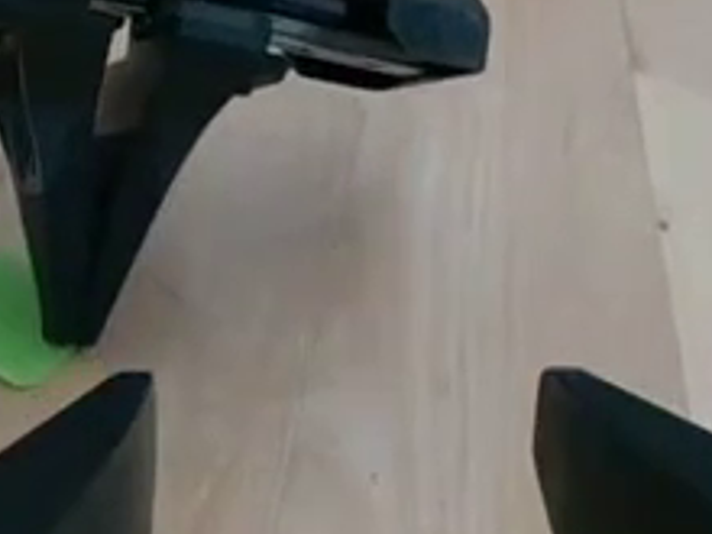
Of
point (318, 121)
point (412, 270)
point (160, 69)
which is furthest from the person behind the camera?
point (318, 121)

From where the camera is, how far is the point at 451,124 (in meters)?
0.347

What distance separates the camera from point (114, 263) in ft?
0.780

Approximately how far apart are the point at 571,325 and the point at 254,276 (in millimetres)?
85

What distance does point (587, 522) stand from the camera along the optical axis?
97 mm

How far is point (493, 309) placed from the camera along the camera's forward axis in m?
0.283

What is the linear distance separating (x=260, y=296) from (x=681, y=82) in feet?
0.684

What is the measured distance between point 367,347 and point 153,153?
72 mm

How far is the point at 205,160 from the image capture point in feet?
1.008

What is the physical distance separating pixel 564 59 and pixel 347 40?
0.500 ft

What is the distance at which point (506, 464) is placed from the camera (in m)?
0.245

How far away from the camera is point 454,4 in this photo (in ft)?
0.928

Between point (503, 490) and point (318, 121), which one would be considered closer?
point (503, 490)

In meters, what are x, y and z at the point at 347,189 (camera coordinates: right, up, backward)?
(-0.003, 0.023, -0.310)

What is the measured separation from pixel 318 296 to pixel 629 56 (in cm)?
19.6

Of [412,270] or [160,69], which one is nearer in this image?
[160,69]

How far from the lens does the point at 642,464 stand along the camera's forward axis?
0.283 feet

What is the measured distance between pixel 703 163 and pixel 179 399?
0.206 m

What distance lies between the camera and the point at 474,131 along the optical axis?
0.348 meters

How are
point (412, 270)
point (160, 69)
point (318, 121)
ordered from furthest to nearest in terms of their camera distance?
point (318, 121) > point (412, 270) > point (160, 69)

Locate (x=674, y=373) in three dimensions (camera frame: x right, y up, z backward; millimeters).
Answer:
(81, -27, -279)

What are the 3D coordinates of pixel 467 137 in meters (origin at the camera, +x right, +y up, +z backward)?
(0.035, 0.042, -0.344)
